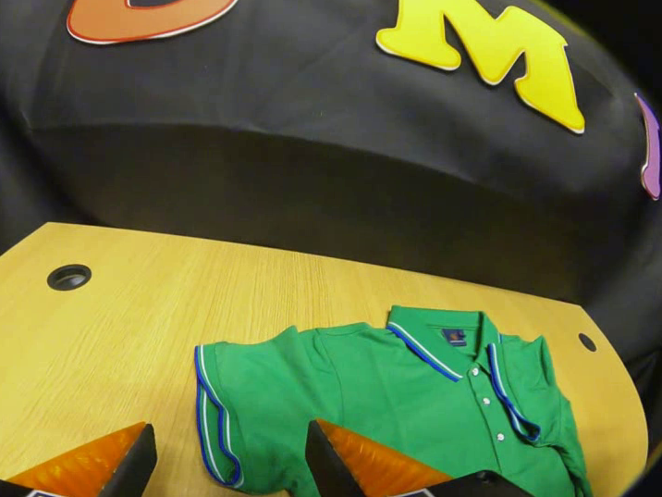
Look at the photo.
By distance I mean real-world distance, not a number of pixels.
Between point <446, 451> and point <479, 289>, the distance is 0.331 meters.
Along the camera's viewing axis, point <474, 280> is 0.469 meters out.
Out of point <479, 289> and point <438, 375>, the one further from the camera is point <479, 289>.
